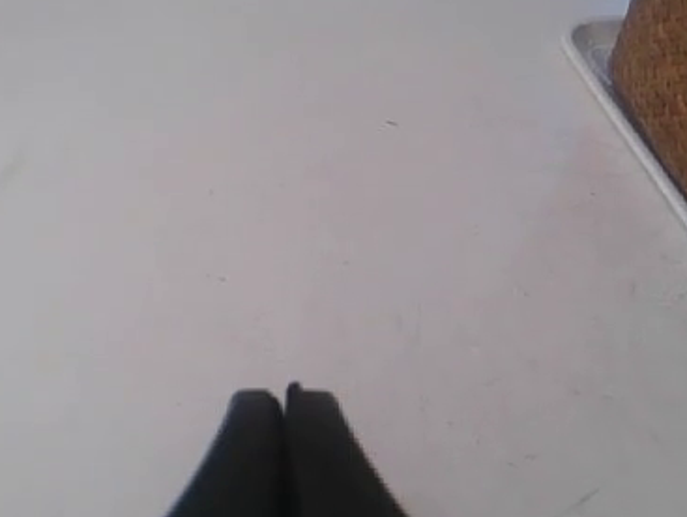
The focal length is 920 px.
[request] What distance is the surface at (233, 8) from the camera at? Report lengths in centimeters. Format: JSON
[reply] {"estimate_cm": 61.3}
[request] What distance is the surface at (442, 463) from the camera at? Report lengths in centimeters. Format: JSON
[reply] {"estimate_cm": 37.3}
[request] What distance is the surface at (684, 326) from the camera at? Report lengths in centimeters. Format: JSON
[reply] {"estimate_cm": 44.4}
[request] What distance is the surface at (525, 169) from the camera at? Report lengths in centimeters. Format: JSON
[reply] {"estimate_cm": 51.8}
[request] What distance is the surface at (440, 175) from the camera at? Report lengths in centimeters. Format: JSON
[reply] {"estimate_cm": 50.6}
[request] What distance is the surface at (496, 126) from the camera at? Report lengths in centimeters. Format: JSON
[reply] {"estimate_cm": 54.4}
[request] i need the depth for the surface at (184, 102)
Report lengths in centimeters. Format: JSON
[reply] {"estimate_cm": 53.0}
